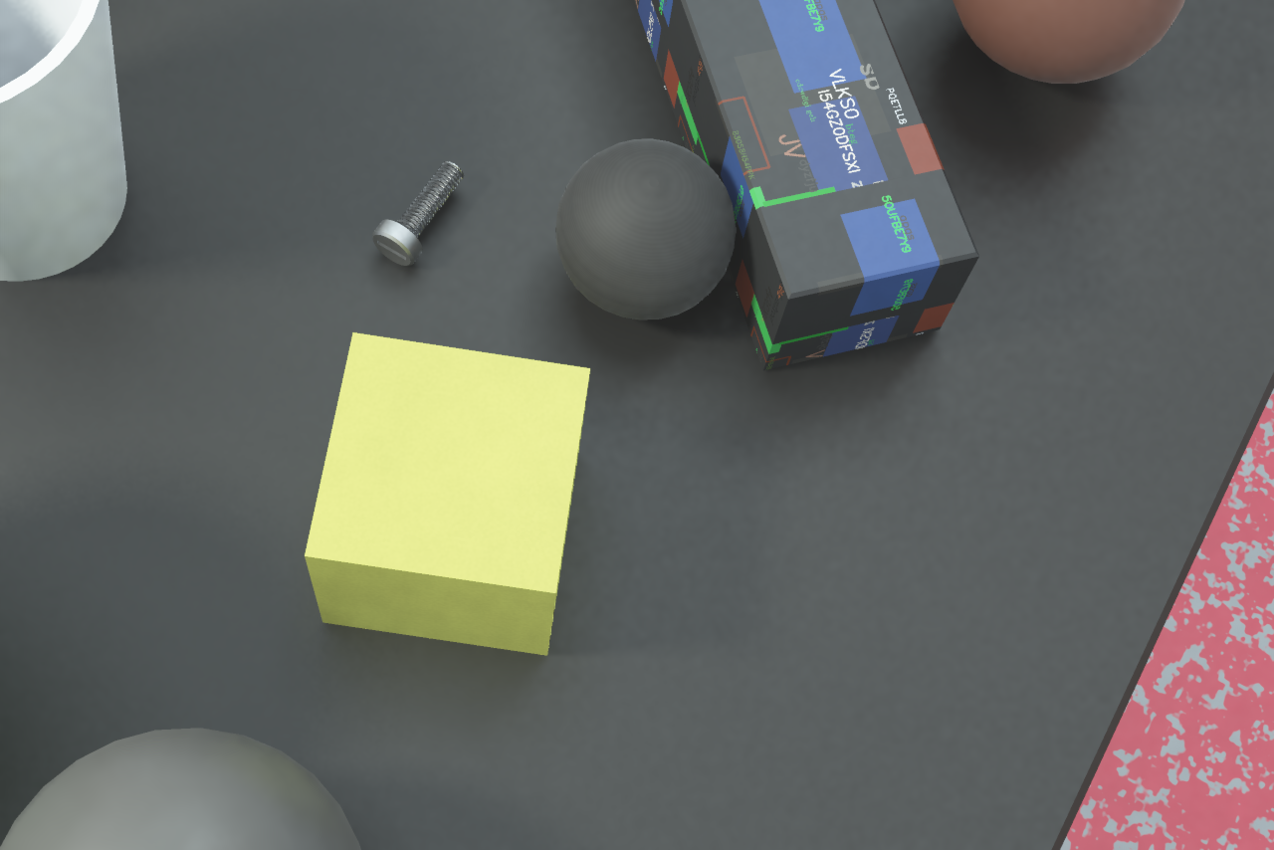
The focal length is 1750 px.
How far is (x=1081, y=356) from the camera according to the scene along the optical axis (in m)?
0.406

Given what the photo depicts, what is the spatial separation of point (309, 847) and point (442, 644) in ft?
0.256

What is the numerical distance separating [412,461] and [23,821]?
9.5 cm

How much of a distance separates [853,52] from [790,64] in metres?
0.015

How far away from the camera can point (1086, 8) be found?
1.288 feet

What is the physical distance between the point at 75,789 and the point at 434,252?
157mm

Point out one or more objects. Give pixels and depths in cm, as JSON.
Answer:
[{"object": "bolt", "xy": [416, 217], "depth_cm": 39.6}, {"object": "ball", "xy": [645, 229], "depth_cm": 36.6}]

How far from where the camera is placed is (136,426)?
1.244 feet

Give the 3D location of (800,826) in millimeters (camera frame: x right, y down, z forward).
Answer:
(33, 82, 357)

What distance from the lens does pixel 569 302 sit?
400 millimetres

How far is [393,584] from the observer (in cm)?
33.6

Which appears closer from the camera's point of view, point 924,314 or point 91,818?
point 91,818

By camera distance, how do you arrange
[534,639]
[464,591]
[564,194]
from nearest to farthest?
[464,591]
[534,639]
[564,194]

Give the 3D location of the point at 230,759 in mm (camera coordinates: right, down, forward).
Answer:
(-69, 57, 298)

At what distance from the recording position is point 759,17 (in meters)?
0.391

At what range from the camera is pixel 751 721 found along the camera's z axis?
36.5 cm

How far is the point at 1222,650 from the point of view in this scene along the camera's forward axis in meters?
1.096

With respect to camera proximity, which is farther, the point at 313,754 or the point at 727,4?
the point at 727,4
